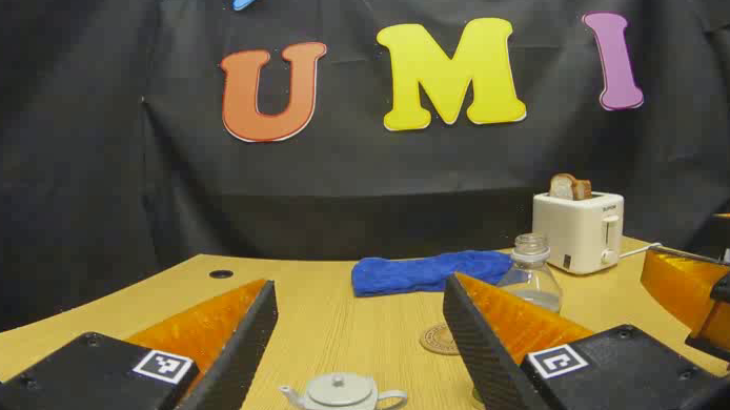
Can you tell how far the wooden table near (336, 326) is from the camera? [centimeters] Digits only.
48.8
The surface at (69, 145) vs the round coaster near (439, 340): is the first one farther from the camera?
Yep.
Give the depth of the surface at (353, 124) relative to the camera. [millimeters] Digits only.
798
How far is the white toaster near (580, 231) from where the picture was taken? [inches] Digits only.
20.3
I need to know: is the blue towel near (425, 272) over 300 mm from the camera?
Yep.
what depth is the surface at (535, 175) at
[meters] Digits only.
0.724
